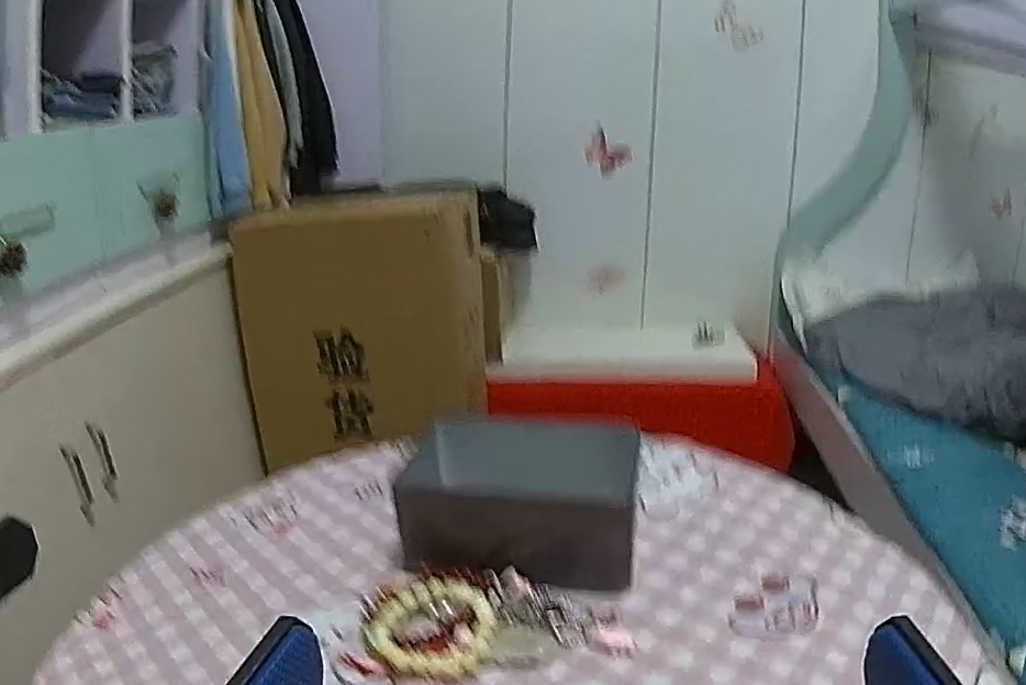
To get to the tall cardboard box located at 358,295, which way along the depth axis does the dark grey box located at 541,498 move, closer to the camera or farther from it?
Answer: farther
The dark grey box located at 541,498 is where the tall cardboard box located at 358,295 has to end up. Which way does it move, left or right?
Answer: right
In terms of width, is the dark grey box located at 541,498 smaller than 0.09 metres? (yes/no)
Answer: no
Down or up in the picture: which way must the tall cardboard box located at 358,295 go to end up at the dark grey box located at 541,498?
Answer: down
